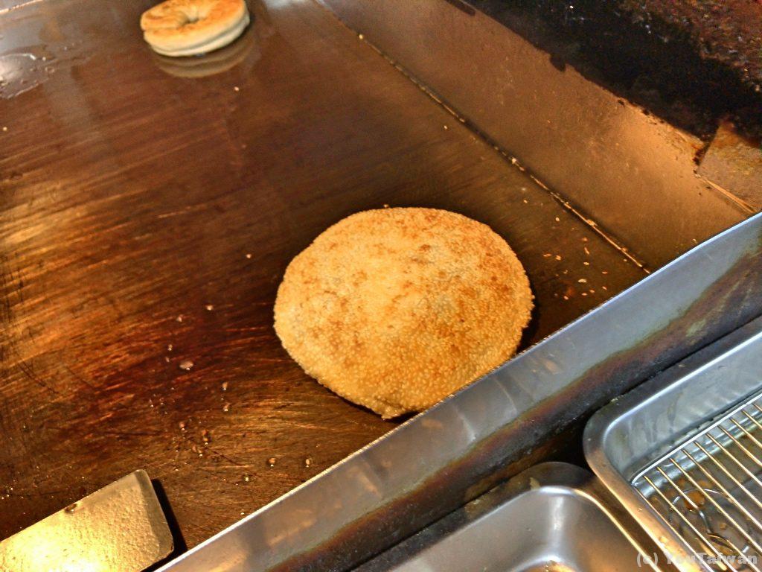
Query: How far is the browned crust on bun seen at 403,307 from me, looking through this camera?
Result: 60.2 cm
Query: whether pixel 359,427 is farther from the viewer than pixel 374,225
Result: Nope
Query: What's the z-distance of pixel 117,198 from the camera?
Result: 71.9 cm
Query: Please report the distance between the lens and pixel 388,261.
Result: 63.1 cm
